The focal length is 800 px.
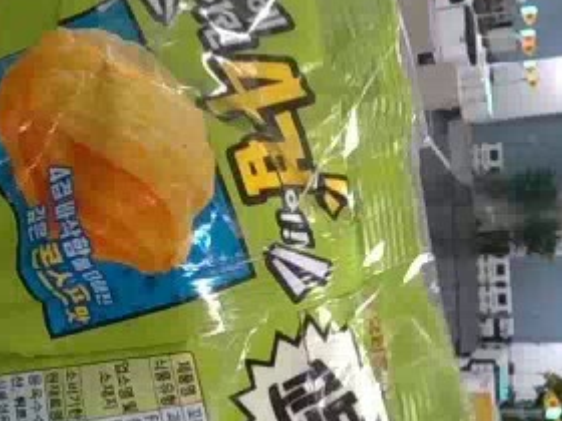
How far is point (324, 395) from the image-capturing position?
6.64 inches

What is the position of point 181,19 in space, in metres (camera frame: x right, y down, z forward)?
(-0.020, -0.039, 0.161)

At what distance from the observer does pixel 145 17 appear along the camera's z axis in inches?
6.28

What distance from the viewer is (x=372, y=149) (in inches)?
6.89

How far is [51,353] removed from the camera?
15.5cm

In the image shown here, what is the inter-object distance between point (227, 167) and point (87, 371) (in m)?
0.050

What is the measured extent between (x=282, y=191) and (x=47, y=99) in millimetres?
50

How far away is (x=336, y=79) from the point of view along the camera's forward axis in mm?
170

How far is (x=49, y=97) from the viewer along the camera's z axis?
0.148 m

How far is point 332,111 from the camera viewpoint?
0.170 m

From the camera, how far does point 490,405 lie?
24.612 ft

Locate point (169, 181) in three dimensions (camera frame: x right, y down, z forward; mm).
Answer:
(-22, -6, 153)

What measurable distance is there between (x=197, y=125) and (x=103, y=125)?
1.9cm

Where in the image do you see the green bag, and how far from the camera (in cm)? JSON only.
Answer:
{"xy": [103, 159], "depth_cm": 14.9}

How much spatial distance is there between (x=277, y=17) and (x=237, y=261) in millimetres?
51
